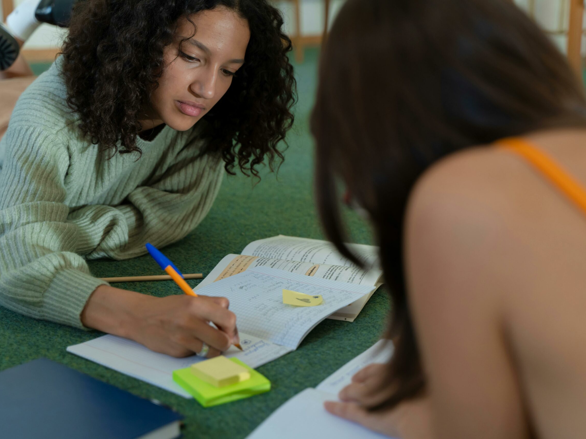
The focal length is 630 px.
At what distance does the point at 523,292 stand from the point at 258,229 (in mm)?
1139

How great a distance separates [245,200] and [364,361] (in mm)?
1057

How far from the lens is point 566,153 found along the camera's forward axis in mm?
491

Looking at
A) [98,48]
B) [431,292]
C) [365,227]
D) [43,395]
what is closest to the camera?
[431,292]

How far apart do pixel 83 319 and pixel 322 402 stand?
0.43 meters

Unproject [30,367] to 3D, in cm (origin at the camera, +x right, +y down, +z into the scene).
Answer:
(-35, 20, 84)

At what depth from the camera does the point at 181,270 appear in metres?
1.30

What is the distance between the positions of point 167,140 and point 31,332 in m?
0.59

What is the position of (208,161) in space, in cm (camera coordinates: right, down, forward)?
(-21, -14, 155)

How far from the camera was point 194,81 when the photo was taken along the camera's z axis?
48.8 inches

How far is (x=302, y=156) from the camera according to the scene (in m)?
2.45

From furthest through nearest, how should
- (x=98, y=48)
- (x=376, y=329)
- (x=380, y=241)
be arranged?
(x=98, y=48), (x=376, y=329), (x=380, y=241)

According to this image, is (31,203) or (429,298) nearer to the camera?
(429,298)

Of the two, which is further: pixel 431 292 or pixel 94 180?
pixel 94 180

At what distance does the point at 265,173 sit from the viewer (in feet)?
7.10

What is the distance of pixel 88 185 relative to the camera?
134cm

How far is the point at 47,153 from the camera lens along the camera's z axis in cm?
119

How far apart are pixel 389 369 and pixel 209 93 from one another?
77cm

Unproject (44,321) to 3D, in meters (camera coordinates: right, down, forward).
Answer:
(-0.41, 0.17, 1.05)

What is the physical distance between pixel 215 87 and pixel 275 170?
994mm

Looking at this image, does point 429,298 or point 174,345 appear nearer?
point 429,298

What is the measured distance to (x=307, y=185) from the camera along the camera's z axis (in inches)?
79.0

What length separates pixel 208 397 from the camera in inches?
29.9
